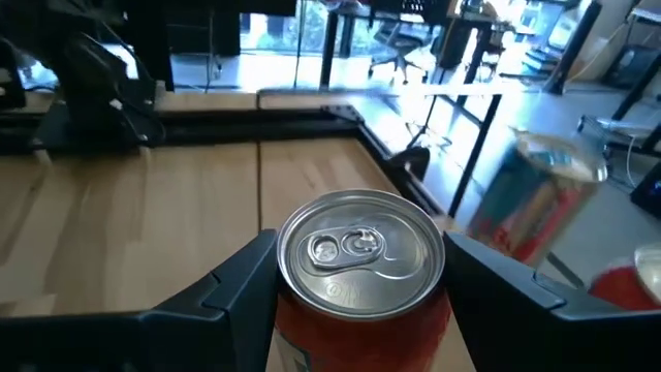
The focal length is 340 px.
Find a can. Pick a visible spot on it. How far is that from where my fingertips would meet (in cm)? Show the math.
Where the fingertips would meet: pixel (369, 244), depth: about 10.9 cm
Can: pixel (364, 313), depth: about 8.6 cm
Ahead = object depth - fingertip depth = 8.6 - 10.9 = -2.3 cm
Right of the fingertips: about -0.4 cm
Down from the fingertips: about 1.4 cm
Total distance = sqrt(ahead^2 + right^2 + down^2) = sqrt((-2.3)^2 + (-0.4)^2 + 1.4^2) = 2.7 cm
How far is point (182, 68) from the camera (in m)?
2.799
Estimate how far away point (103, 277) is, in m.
0.286
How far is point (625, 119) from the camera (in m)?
3.158
